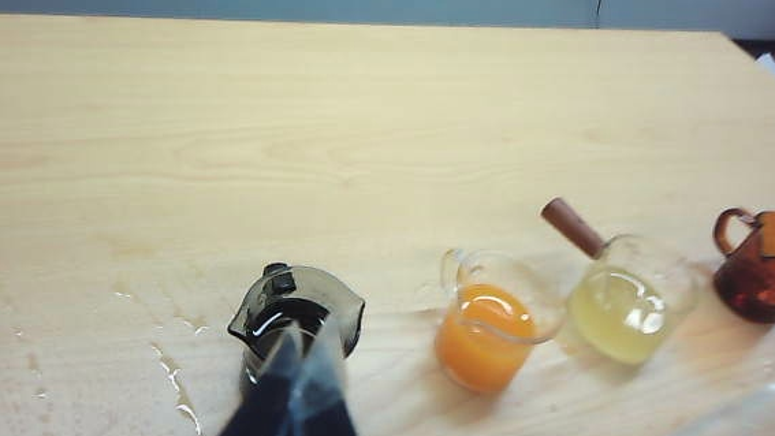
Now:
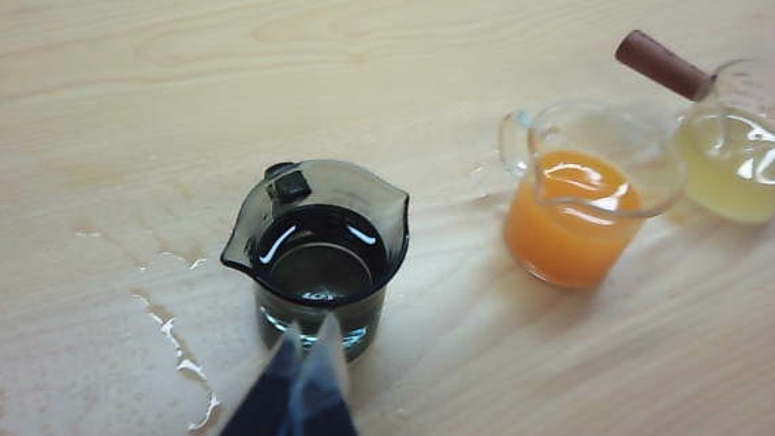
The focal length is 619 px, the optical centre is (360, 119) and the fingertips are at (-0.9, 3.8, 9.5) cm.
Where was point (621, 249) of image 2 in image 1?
[517, 367]
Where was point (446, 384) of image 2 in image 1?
out of view
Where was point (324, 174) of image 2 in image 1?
[307, 277]
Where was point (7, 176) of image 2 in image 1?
[67, 240]
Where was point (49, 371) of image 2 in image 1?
[84, 394]
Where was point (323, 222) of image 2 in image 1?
[301, 312]
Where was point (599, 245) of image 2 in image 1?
[499, 361]
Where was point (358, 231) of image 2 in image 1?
[325, 323]
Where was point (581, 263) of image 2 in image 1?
[485, 373]
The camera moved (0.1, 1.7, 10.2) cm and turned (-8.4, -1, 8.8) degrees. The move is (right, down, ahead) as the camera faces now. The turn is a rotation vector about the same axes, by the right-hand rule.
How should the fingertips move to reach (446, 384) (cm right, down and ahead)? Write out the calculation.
In image 1: out of view, so can't triangulate
Depth ≈ 23.7 cm
Right of the camera = (x - centre x) * depth / focal length = (446 - 360) * 23.7 / 619 = 3.3 cm
Down from the camera = (y - centre y) * depth / focal length = (384 - 119) * 23.7 / 619 = 10.1 cm
Offset = (right, down, depth) - fingertips = (3.3, 10.1, 23.7) - (-0.9, 3.8, 9.5) = (4.2, 6.3, 14.2) cm
Would closing now pinch that exact spot? no
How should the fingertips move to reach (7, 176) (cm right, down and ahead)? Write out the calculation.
In image 1: (67, 240)
Lens distortion: small
With the camera's turn undone = (67, 240) rotated by (8.4, 1, -8.8) degrees = (101, 189)
Parallax in x = 101 - 7 = 94 px
Pixels from centre = 101 - 360 = -259 px
Depth = (focal length * move right - pixels from centre * move ahead) / parallax = (619 * 0.1 - (-259) * 10.2) / 94 = (61.9 - (-2641.8)) / 94 = 2703.7 / 94 = 28.8 cm
Right of the camera ≈ -16.3 cm
Down from the camera ≈ 2.7 cm
Offset = (right, down, depth) - fingertips = (-16.3, 2.7, 28.8) - (-0.9, 3.8, 9.5) = (-15.4, -1.1, 19.3) cm
Would closing now pinch that exact spot? no
